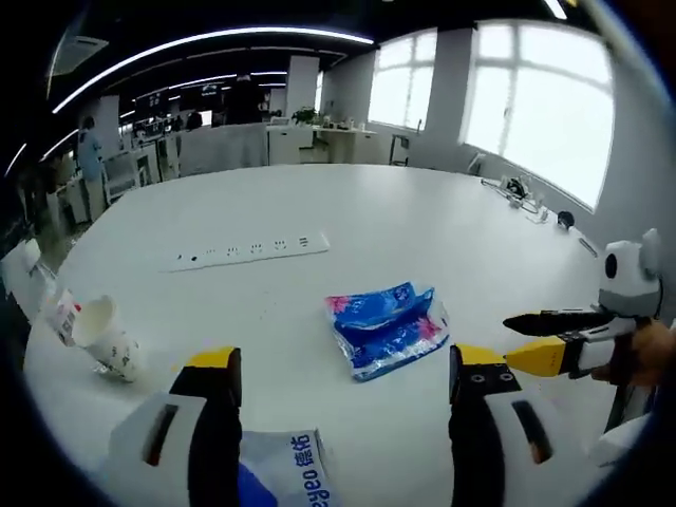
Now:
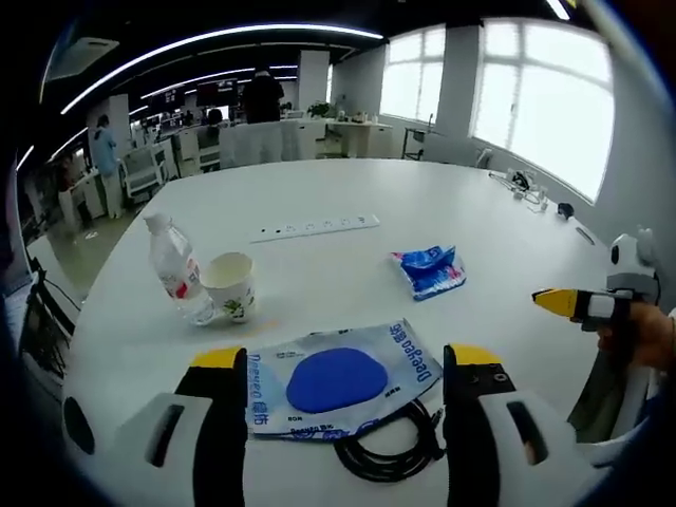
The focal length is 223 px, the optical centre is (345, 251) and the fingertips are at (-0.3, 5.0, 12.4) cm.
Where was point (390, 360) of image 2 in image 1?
[283, 490]
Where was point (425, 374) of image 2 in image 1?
out of view
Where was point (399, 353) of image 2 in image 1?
[298, 484]
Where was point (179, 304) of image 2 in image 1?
[71, 350]
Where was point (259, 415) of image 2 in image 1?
out of view
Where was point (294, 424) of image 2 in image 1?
out of view
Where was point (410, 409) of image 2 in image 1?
out of view
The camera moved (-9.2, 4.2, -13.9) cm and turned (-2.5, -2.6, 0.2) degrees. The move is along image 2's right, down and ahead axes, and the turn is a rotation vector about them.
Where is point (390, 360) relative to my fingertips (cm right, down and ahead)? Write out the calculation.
Match in image 1: (283, 490)
Lens distortion: too large to triangulate
Depth ≈ 23.0 cm
Right of the camera ≈ 5.1 cm
Down from the camera ≈ 12.5 cm
Offset = (right, down, depth) - fingertips = (5.1, 12.5, 23.0) - (-0.3, 5.0, 12.4) = (5.4, 7.5, 10.6) cm
If I closed now, would that point be between the fingertips? no
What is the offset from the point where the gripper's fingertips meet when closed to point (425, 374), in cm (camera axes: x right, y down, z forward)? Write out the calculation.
Match in image 1: out of view, so can't triangulate
Depth ≈ 20.1 cm
Right of the camera ≈ 8.5 cm
Down from the camera ≈ 13.2 cm
Offset = (right, down, depth) - fingertips = (8.5, 13.2, 20.1) - (-0.3, 5.0, 12.4) = (8.8, 8.2, 7.7) cm
If I closed now, would that point be between the fingertips? no
